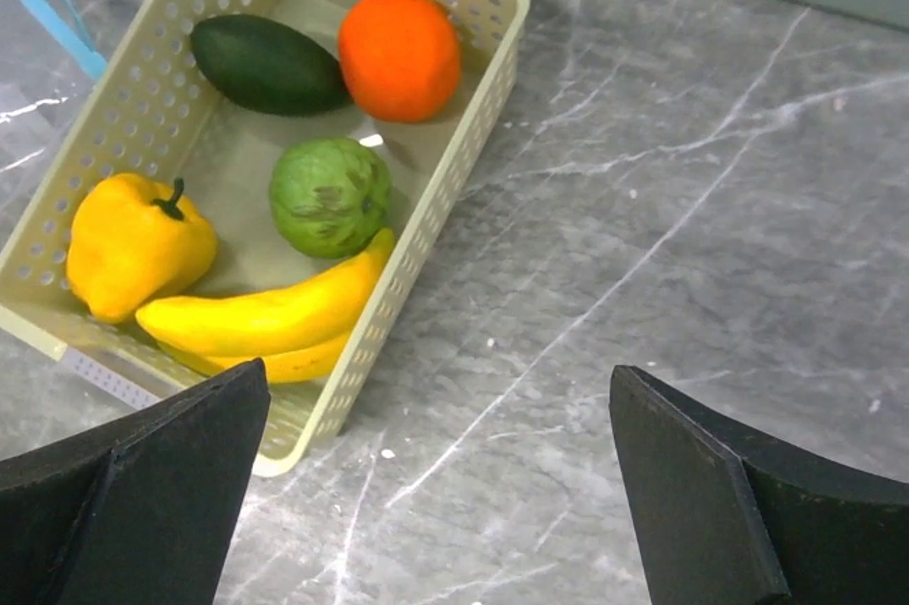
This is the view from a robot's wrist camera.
To guide a person at the camera from the orange ball to the yellow pepper @ 144,243, do I say go right or left?
Answer: left
Is the yellow pepper @ 144,243 closer to the image's left edge than to its right edge?
Answer: yes
